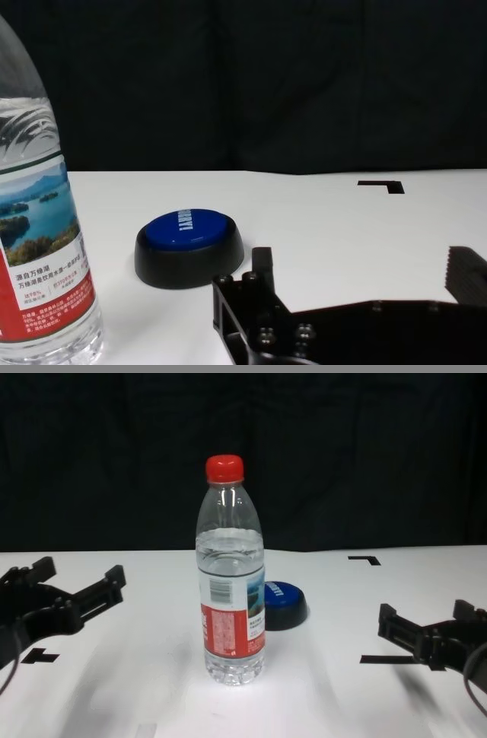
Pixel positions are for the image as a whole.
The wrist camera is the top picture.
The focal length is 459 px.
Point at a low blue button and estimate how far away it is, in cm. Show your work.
Position in the image: (189, 245)
Edges: (134, 249), (243, 249)
Apparent size = 243 − 134 = 109 px
Actual size ≈ 8.4 cm
Depth = focal length × actual size / apparent size = 459 × 8.4 / 109 = 35.4 cm
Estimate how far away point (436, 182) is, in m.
0.51
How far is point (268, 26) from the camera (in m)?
0.52
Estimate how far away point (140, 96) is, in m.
0.58
